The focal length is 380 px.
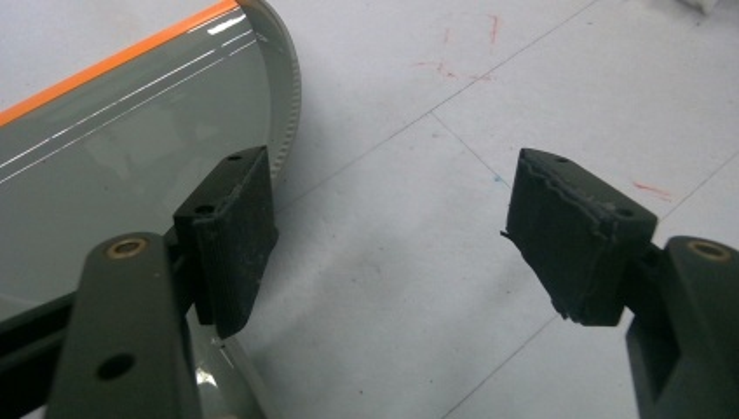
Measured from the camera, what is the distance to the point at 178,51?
190 millimetres

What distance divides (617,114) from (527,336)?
10.4cm

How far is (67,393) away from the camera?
48mm

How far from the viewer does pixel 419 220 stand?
0.146m

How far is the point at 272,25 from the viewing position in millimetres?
172

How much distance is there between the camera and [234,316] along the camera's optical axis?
84mm

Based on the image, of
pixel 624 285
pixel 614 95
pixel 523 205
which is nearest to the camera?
pixel 624 285

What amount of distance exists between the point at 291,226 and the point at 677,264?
11.8cm

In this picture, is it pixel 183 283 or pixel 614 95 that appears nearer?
pixel 183 283

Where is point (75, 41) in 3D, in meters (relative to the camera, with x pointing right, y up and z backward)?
(-0.158, 0.091, -0.202)

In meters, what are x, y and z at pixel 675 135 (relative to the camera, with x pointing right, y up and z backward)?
(0.125, 0.030, -0.153)

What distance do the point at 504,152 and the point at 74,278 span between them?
0.584 feet

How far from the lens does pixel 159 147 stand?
0.552 ft

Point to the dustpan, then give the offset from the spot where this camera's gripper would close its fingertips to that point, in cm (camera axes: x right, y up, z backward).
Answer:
[112, 138], offset (-12.2, 2.8, -6.4)

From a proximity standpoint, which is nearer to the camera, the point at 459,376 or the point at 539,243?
the point at 539,243

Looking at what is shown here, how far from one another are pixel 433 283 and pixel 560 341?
4.5 centimetres

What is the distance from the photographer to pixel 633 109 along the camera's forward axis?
0.160 m

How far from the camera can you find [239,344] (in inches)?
5.16
